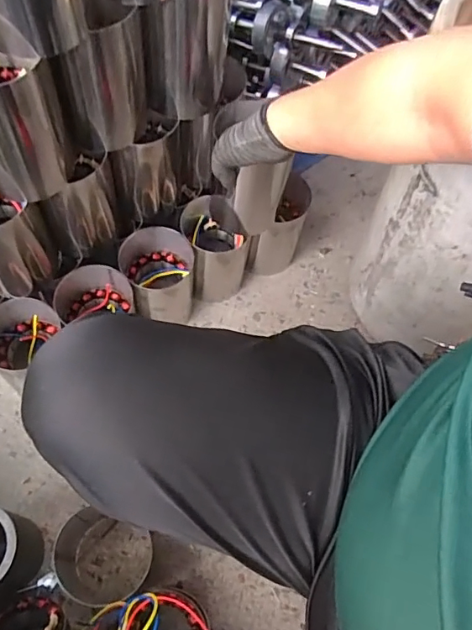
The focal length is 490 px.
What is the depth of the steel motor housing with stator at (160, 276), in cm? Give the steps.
Edge pixels: (155, 227), (155, 320)
Actual span ≈ 16.7 cm
Apparent span = 320 - 227 = 93 px
Depth = focal length × actual span / apparent span = 490 × 16.7 / 93 = 88.0 cm
